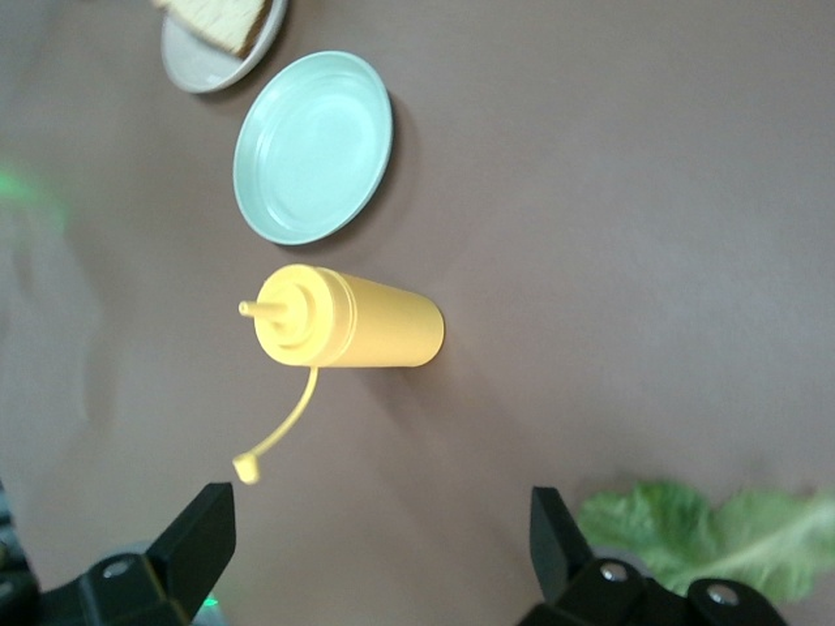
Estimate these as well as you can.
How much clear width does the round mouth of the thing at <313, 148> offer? 7.4 inches
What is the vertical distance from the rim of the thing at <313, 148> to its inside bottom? 0.7 inches
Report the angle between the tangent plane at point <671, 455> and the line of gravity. 90°
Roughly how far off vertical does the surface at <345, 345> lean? 2°
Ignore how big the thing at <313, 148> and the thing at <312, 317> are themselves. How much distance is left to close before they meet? 4.3 inches
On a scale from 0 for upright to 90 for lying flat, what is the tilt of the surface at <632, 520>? 79°
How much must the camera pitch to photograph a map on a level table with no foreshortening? 29°
